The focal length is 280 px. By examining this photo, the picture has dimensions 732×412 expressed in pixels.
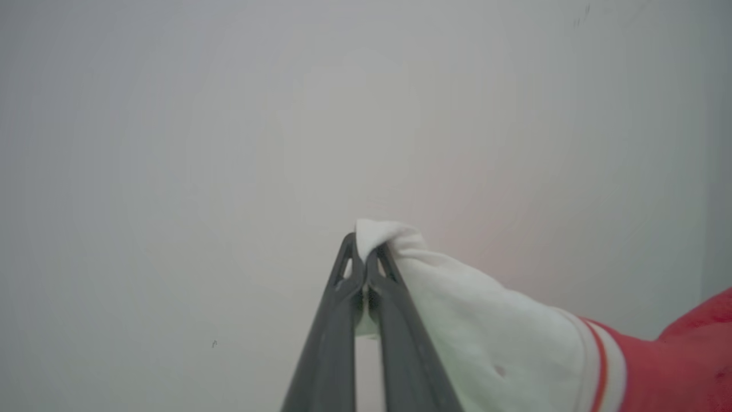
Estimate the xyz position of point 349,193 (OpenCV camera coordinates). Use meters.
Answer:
(-0.020, -0.005, 0.350)

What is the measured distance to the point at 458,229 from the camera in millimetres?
370

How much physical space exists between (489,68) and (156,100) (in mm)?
433

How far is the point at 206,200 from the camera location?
34.8cm

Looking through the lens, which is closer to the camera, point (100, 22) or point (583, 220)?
point (100, 22)

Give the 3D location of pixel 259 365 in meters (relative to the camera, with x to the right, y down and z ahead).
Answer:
(-0.132, 0.208, 0.343)

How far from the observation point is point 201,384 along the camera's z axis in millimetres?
330

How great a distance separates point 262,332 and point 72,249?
0.825 feet

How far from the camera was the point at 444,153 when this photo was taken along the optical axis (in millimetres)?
358

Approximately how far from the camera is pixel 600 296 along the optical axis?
0.426 m

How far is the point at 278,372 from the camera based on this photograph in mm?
351

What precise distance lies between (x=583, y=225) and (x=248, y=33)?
53.8cm

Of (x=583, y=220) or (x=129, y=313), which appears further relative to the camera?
(x=583, y=220)

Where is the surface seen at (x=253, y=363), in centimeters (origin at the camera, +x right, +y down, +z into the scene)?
(-13.8, 20.5, 34.1)

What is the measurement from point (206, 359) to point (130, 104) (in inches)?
12.72

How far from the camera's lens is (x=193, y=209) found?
0.346 m

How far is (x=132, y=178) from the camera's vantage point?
334 mm

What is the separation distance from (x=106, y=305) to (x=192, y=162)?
0.660 feet

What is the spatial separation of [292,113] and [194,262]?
22.4 centimetres

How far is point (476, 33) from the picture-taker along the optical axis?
384 millimetres
